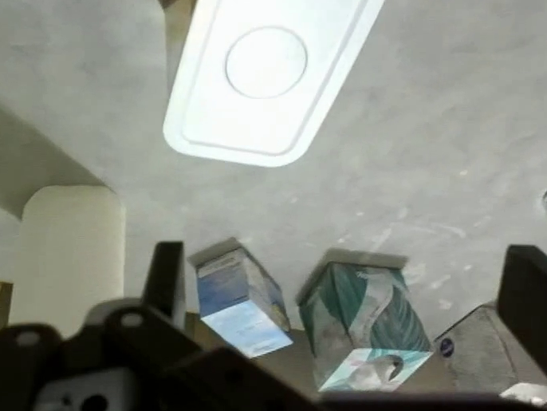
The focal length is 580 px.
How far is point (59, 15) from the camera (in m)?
0.497
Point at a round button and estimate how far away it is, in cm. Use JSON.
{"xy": [267, 57], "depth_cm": 36.0}
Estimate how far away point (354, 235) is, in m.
0.759
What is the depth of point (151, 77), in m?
0.552
